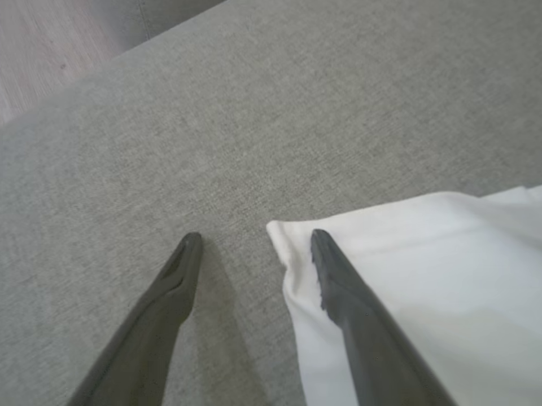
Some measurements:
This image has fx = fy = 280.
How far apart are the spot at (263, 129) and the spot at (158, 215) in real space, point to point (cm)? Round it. Around 6 cm, point to point.
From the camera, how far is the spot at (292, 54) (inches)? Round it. The depth is 5 in.
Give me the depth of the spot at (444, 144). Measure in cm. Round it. It's 11 cm away.
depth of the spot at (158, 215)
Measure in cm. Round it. It's about 11 cm away.
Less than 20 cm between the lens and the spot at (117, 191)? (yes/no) yes
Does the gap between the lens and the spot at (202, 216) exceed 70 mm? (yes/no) yes
